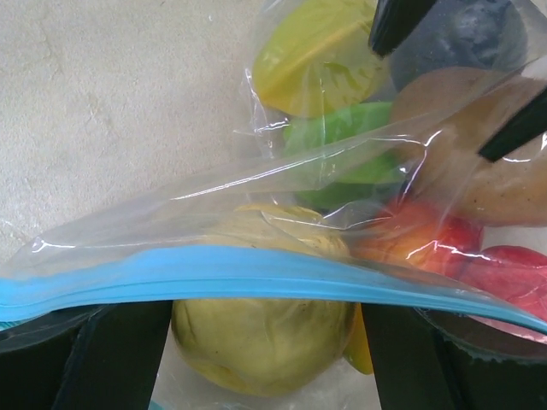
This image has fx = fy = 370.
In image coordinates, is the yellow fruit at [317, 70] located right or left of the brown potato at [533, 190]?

left

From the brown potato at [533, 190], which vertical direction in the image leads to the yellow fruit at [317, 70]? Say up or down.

up

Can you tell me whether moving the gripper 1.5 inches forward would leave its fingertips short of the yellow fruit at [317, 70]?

yes

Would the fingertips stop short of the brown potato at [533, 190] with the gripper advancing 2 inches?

no

